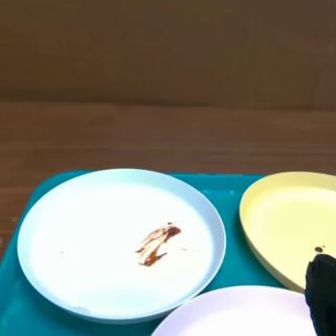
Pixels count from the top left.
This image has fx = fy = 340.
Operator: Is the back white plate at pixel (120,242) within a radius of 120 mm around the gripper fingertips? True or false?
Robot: false
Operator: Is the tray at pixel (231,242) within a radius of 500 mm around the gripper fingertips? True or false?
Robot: true
